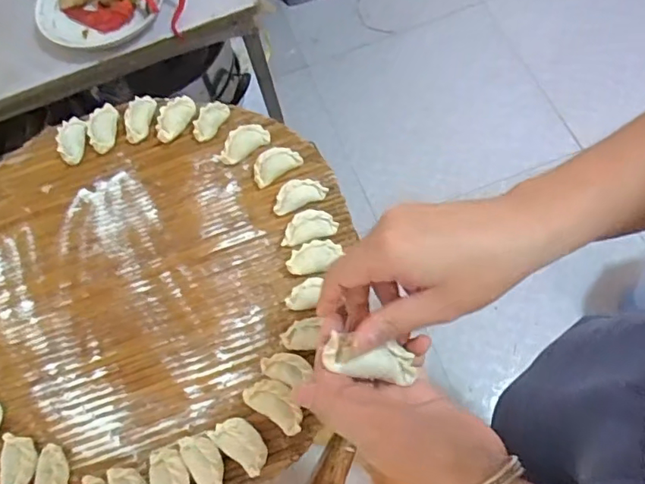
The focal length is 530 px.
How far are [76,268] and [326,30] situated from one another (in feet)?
4.690

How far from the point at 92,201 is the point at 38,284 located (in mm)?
107

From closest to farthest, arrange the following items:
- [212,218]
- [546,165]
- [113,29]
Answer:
[212,218]
[113,29]
[546,165]

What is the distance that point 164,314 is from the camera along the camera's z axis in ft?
1.771

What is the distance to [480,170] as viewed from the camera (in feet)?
4.991

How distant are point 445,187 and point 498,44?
1.737 ft

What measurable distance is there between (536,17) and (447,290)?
172.0 cm

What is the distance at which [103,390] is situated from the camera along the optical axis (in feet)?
1.695

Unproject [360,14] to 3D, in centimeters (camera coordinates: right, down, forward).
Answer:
(12.8, -76.2, 178.6)

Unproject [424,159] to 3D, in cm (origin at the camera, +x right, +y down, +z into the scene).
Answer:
(29.2, -23.5, 152.7)

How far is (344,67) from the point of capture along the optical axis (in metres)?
1.705

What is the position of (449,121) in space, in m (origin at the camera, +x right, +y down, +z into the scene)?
(0.371, -0.351, 1.557)

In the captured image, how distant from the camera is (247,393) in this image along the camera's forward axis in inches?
19.00

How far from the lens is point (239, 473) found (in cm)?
47.3

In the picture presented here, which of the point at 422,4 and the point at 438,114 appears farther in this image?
the point at 422,4

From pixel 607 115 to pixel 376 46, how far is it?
739 mm

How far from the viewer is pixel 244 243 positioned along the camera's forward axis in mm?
561

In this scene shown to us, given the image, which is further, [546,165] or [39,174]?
[546,165]

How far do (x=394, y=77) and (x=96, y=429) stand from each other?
55.86 inches

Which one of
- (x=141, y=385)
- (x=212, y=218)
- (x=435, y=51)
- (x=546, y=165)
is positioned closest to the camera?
(x=141, y=385)

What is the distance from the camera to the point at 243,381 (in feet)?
1.647

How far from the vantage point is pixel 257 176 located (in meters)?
0.574

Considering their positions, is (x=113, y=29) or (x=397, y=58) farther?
(x=397, y=58)
